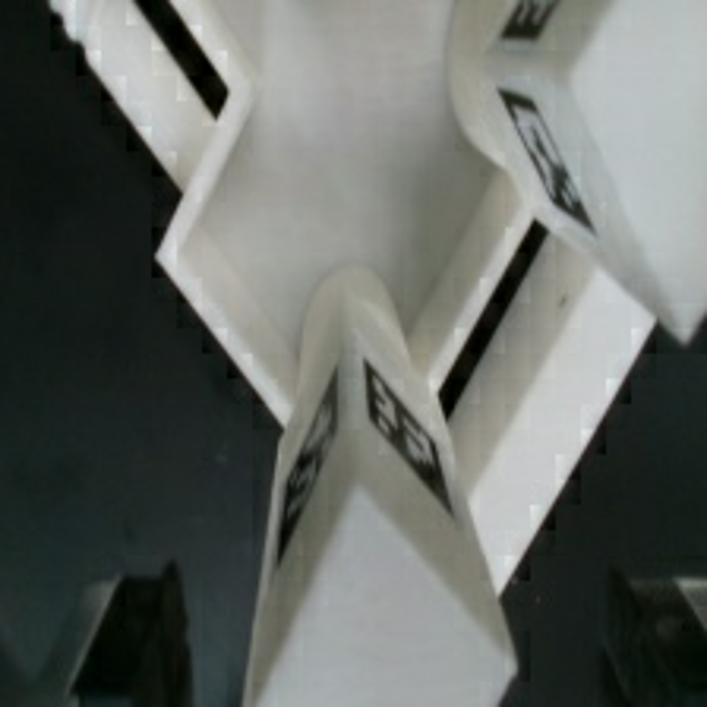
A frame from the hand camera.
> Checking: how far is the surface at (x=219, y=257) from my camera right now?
Close to 15.7 cm.
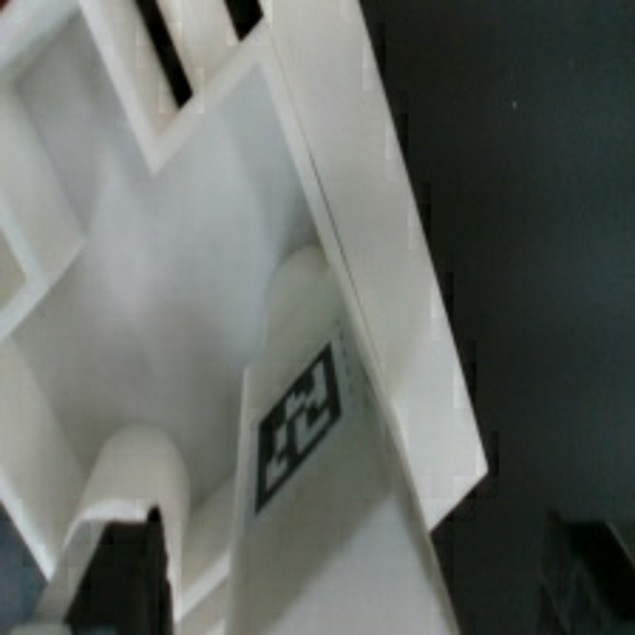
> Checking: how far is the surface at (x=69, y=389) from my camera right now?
Close to 14.8 cm.
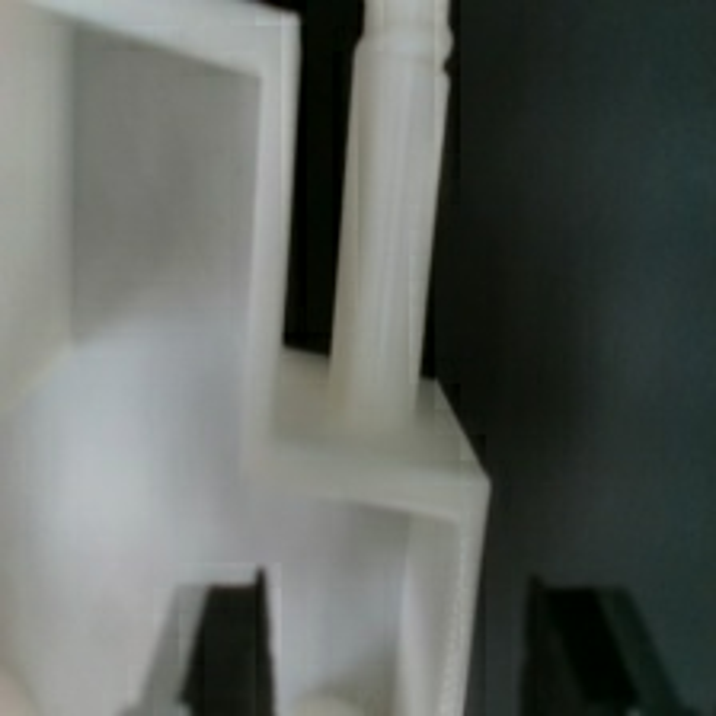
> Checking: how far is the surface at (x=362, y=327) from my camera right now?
Close to 7.9 cm.
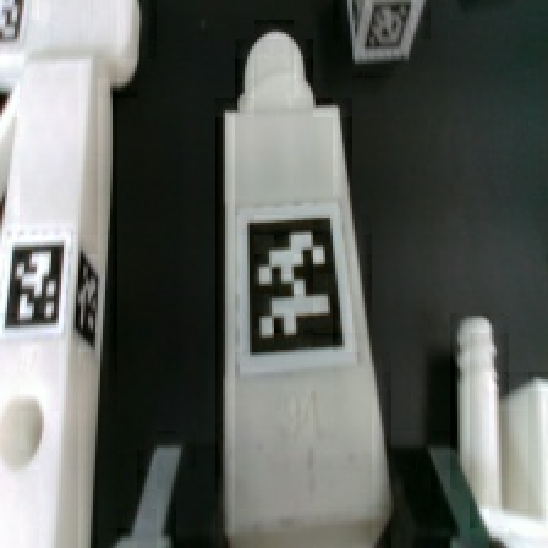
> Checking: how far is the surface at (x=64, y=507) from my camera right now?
Close to 14.0 cm.
